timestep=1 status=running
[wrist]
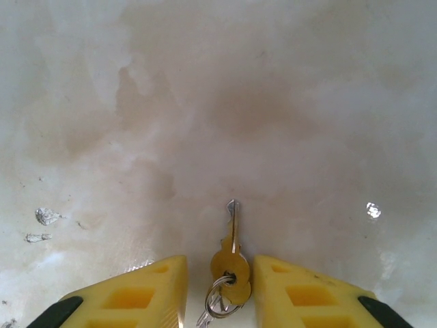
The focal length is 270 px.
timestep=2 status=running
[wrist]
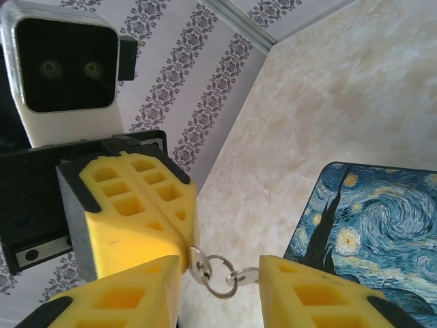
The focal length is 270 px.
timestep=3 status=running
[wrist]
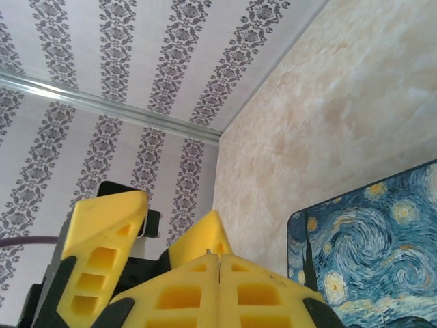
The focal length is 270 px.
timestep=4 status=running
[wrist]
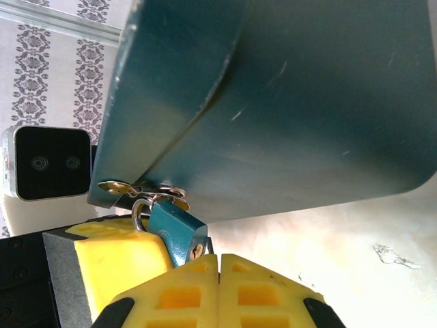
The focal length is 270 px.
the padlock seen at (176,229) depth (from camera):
10.3cm
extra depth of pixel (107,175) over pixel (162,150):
2.7cm
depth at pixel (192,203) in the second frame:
11.8cm
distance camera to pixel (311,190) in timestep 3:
36.8cm
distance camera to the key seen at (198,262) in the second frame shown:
10.1cm
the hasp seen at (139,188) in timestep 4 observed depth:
11.4cm
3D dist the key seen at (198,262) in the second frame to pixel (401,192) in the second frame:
17.1cm
